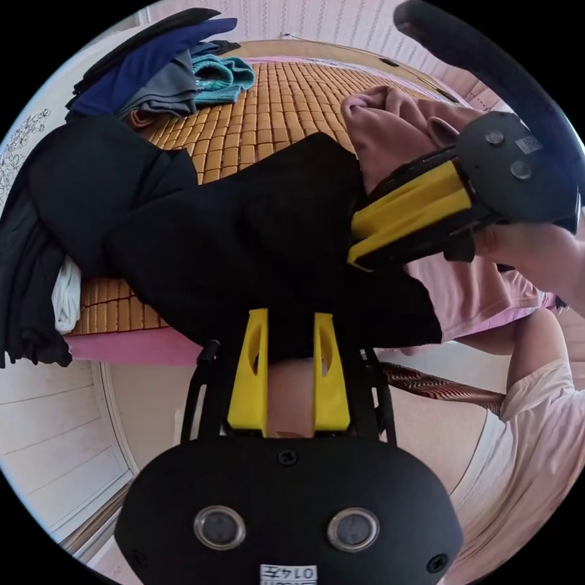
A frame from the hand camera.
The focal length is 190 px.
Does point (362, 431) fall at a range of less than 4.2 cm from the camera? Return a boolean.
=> false
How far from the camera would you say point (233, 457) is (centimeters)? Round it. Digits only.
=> 4
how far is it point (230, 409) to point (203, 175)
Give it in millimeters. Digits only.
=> 307
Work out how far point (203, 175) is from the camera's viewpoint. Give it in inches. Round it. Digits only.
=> 9
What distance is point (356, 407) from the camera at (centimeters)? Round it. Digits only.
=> 6
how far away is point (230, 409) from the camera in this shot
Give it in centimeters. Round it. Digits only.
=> 6
